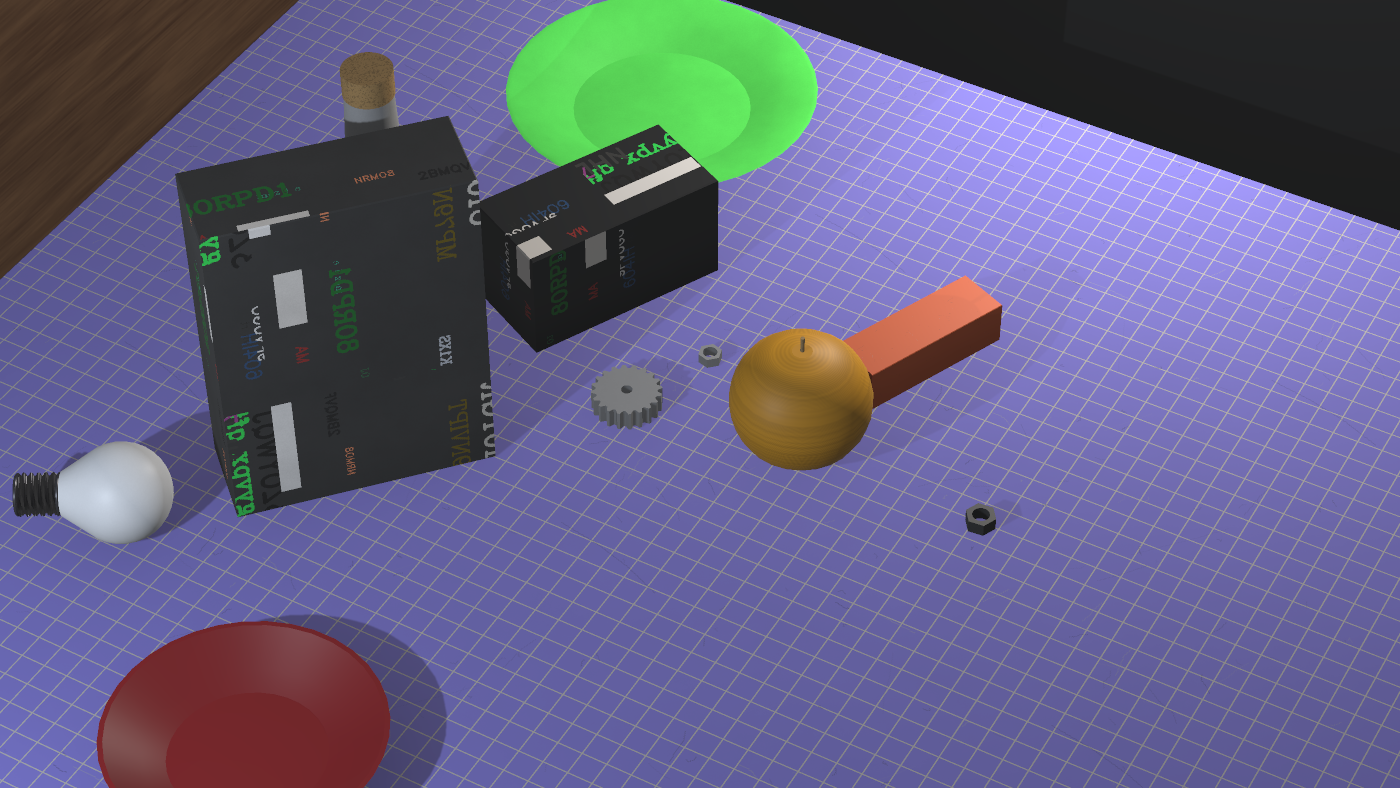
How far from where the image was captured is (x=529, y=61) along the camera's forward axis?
220.6 cm

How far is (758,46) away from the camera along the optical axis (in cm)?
222.4

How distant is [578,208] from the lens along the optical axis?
2.012 meters

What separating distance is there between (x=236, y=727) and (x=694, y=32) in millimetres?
652

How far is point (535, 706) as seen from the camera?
71.88 inches

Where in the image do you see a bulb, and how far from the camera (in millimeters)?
[103,493], 1874 millimeters

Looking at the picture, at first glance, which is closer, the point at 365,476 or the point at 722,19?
the point at 365,476

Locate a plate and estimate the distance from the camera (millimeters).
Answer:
(664, 78), 2215 millimeters

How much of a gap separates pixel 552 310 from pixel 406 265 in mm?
188

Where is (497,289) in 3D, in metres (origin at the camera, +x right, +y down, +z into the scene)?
(-0.124, -0.064, 2.040)

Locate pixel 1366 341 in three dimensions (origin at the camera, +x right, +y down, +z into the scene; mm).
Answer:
(407, -32, 2035)

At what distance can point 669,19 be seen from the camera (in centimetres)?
224.5

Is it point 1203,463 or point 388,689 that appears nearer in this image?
point 388,689

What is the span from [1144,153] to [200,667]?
0.723 m

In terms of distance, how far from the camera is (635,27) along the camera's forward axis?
2242 millimetres

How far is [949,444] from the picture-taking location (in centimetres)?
197.2

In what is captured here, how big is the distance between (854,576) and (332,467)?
1.010ft

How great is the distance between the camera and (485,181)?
2.145m

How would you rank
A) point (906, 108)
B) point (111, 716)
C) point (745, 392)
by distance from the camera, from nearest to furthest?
point (111, 716) < point (745, 392) < point (906, 108)
